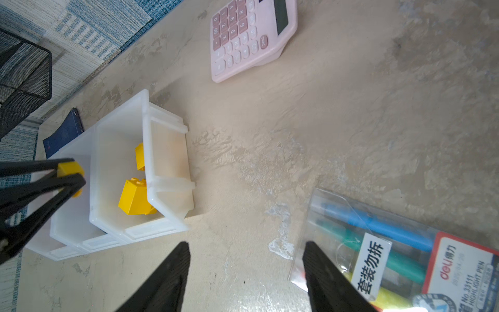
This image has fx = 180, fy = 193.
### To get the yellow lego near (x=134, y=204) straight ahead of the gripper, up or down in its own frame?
down

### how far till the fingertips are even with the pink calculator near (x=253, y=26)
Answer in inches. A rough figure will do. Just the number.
9

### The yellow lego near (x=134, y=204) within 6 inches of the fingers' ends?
No

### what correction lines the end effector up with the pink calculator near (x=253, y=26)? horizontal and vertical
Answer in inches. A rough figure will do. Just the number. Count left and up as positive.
(-1, +5)

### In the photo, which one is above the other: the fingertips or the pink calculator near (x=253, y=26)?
The pink calculator near (x=253, y=26)

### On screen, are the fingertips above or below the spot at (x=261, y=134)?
Below

